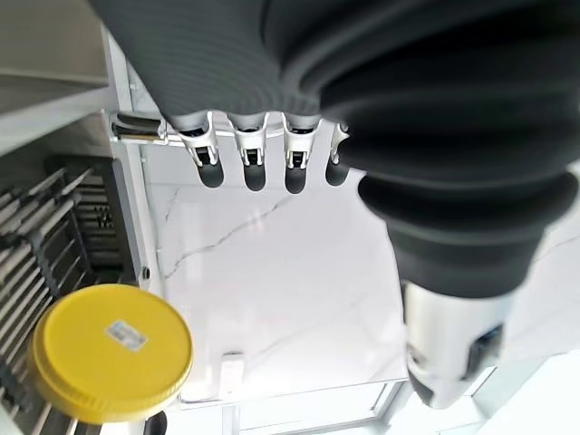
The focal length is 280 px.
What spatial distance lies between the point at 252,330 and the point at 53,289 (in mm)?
569

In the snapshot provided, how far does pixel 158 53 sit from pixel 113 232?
17.30 inches

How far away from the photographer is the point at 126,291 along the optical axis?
43.1 cm

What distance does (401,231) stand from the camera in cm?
6.5

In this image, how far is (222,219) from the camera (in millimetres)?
644

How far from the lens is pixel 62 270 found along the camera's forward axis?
0.399 metres

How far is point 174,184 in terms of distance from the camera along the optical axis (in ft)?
1.891

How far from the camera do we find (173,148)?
541mm

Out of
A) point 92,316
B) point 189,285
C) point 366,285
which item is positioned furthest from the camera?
point 366,285

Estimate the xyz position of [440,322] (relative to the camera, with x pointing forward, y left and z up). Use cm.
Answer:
(7.1, -3.7, -2.2)

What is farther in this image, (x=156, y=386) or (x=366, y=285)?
(x=366, y=285)

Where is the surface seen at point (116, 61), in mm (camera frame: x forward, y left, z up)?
(408, 258, 251)

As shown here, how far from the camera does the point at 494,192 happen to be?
0.052 meters

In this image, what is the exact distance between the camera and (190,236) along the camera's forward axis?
64.7 cm

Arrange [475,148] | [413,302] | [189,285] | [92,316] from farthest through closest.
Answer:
[189,285] → [92,316] → [413,302] → [475,148]

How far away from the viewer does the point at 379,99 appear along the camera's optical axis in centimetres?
5.3

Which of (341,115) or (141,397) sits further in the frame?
(141,397)

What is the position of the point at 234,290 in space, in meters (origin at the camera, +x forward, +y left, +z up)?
(0.762, 0.164, -0.151)

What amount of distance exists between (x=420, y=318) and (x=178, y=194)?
1.949ft

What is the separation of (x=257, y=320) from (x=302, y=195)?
1.360 ft

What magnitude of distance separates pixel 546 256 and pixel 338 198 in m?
0.865

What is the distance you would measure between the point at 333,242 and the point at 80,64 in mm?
596

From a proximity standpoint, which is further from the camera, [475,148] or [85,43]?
[85,43]
